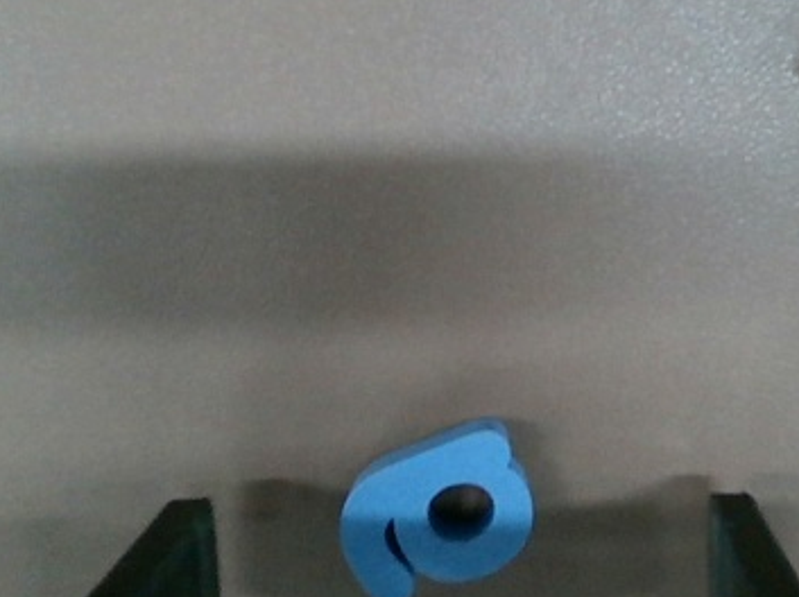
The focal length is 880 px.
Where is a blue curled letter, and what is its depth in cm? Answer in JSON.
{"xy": [392, 541], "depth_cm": 14.5}
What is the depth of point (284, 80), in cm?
14.7
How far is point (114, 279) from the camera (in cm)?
14.9
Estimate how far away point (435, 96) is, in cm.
14.7
